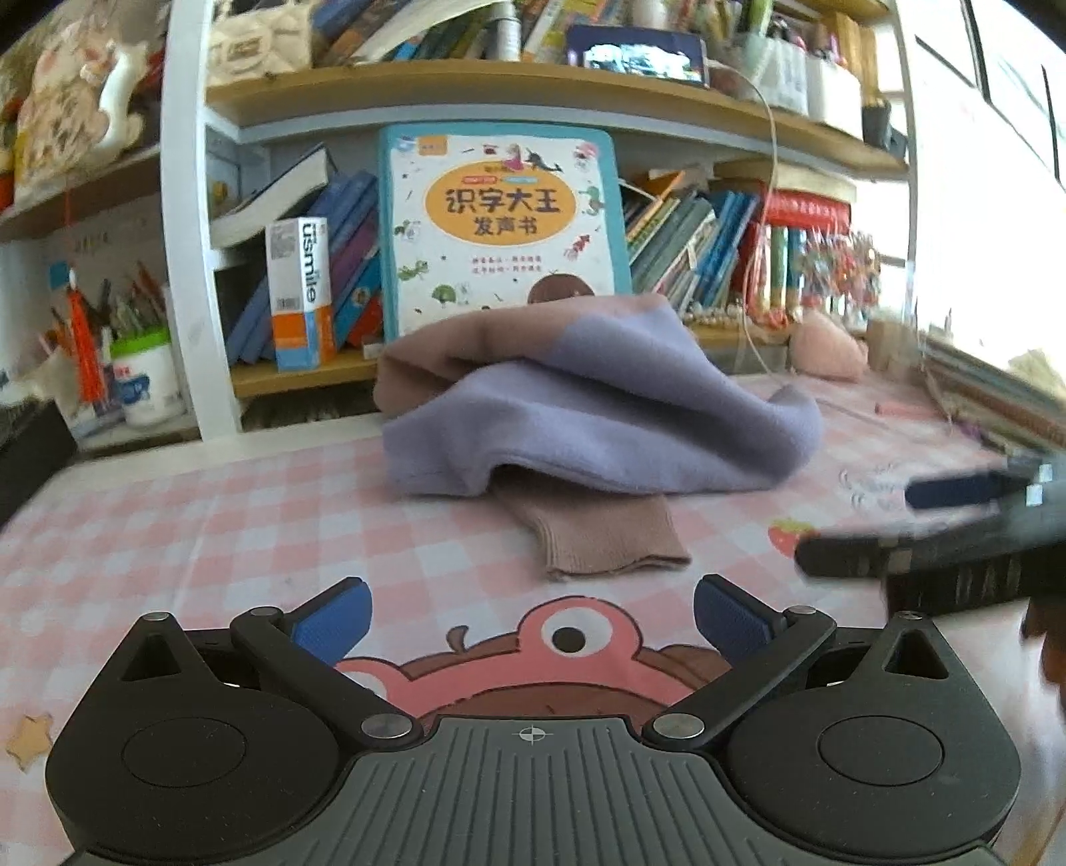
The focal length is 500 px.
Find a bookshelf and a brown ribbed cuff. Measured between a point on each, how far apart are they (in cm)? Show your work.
Bookshelf: pixel (301, 103), depth ≈ 36.5 cm
Brown ribbed cuff: pixel (590, 533), depth ≈ 24.9 cm
Difference across the image ≈ 47.5 cm
Depth difference = 36.5 - 24.9 = 11.6 cm
Total distance = √(difference across the image² + depth difference²) = √(47.5² + 11.6²) = 48.9 cm
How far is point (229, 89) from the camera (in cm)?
28.9
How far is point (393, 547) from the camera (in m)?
0.253
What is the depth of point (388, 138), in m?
0.391
